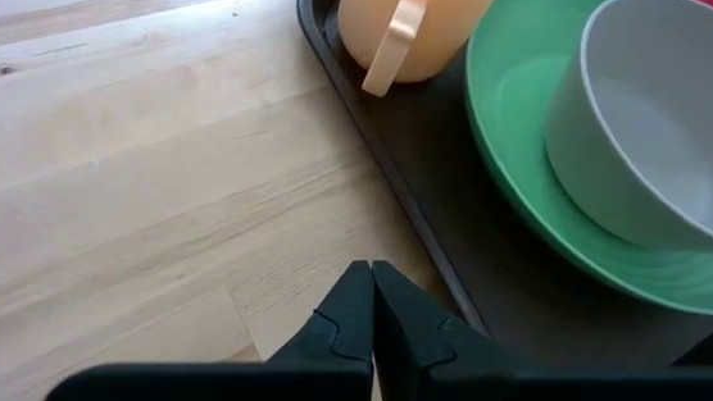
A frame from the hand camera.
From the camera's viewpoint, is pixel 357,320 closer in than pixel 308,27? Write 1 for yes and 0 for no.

1

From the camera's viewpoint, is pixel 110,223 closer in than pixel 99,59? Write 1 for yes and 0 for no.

1

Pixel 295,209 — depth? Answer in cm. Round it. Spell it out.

twenty-three centimetres

